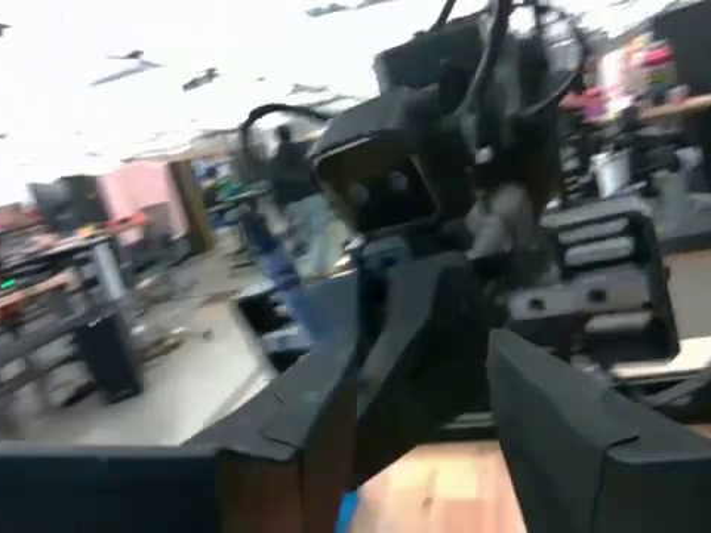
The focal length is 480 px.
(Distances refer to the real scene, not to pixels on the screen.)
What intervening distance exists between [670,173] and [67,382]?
3.940 meters

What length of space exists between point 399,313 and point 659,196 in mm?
1623

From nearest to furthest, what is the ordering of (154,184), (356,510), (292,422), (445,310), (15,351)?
1. (292,422)
2. (445,310)
3. (356,510)
4. (15,351)
5. (154,184)

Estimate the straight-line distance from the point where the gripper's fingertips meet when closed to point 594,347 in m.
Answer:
0.101

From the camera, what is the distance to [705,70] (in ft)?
11.417

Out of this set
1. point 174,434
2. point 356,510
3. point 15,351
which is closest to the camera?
point 356,510

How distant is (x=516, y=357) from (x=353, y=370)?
0.099ft

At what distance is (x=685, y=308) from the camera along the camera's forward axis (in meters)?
2.442

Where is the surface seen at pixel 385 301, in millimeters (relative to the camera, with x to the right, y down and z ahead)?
(12, 14, 193)

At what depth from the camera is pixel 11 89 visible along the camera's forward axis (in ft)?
12.721

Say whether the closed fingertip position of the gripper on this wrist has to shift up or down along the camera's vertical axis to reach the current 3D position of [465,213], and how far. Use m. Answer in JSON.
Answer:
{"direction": "up", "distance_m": 0.042}

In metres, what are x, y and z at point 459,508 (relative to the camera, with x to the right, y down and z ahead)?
(0.098, 0.226, 0.439)

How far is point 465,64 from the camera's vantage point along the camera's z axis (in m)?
0.222

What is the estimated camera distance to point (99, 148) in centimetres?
444.7

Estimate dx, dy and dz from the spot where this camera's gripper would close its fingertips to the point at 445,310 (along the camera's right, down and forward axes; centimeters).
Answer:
(1.4, -0.5, 5.3)

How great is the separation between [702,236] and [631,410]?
4.177 metres

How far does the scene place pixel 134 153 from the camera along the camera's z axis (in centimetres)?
454.9

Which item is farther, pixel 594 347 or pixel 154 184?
pixel 154 184

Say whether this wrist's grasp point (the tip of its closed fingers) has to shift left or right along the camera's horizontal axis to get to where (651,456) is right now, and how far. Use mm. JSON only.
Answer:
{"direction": "right", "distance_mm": 18}

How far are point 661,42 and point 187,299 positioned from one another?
4960 mm

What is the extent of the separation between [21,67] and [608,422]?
4.862 meters

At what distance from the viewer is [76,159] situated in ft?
14.342

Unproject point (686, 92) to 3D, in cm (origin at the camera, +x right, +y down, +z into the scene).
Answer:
(261.7, -137.7, 362.2)

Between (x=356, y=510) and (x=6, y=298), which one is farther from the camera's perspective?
(x=6, y=298)

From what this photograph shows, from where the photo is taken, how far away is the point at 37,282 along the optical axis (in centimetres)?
342.9

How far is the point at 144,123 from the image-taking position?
445.9 centimetres

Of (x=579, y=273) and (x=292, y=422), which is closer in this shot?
(x=292, y=422)
